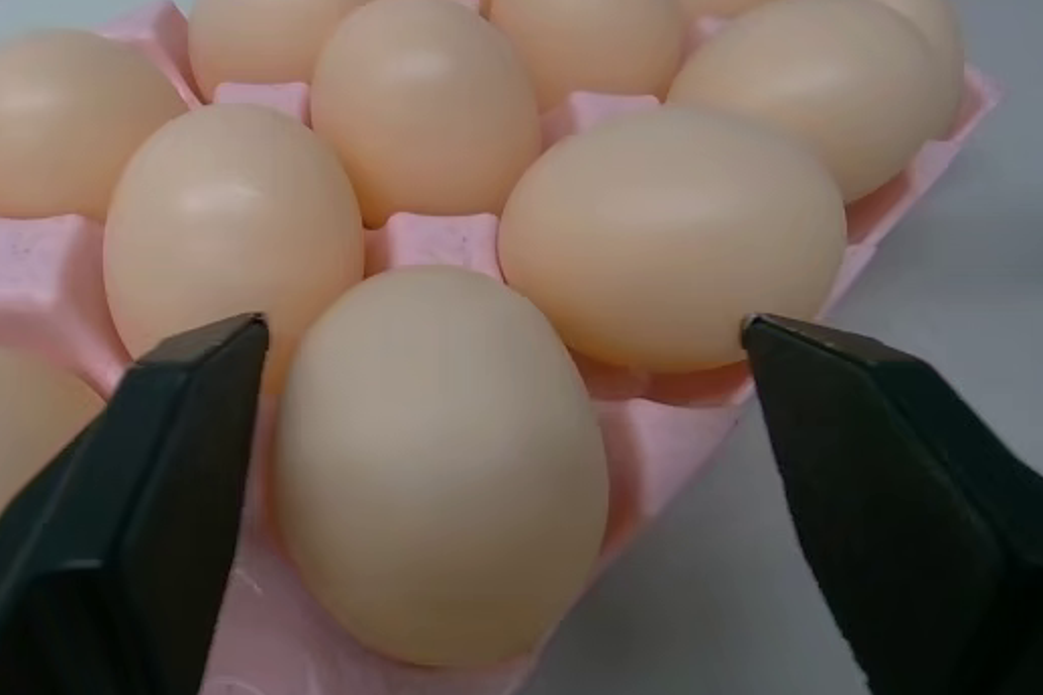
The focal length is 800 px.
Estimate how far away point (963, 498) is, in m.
0.063
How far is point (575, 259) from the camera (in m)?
0.106
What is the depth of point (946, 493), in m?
0.065
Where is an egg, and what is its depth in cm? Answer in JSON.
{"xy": [441, 461], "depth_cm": 8.2}
